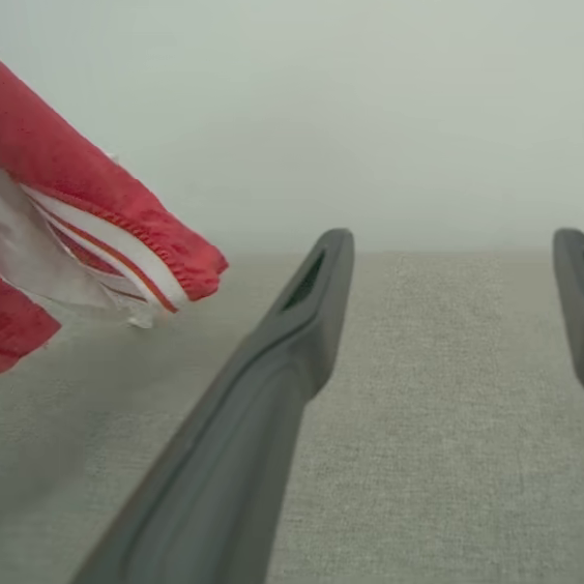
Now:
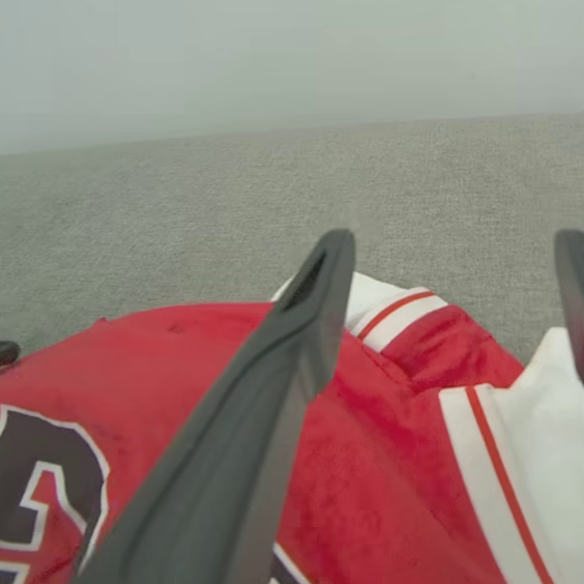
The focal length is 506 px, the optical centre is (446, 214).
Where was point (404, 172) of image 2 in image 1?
[371, 298]
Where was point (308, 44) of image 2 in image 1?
[287, 177]
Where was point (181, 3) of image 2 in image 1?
[177, 135]
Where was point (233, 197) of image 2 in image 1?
[216, 313]
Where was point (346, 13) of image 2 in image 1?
[324, 155]
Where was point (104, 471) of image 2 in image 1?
hidden
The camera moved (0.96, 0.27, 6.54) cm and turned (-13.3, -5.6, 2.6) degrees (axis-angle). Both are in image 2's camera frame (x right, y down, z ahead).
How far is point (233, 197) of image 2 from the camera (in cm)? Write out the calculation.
Match in image 1: (216, 313)
Lens distortion: small
Without the rotation = (216, 313) rotated by (13.3, 5.6, -2.6) degrees = (279, 201)
Shift in x = 279 - 233 = 46 px
Pixels from centre = 279 - 446 = -167 px
Depth = (focal length * move right - pixels from centre * move ahead) / shift = (506 * 0.96 - (-167) * 6.54) / 46 = (485.76 - (-1092.18)) / 46 = 1577.94 / 46 = 34.3 cm
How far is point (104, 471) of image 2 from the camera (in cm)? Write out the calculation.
Match in image 1: hidden, so can't triangulate
Depth: about 16.1 cm
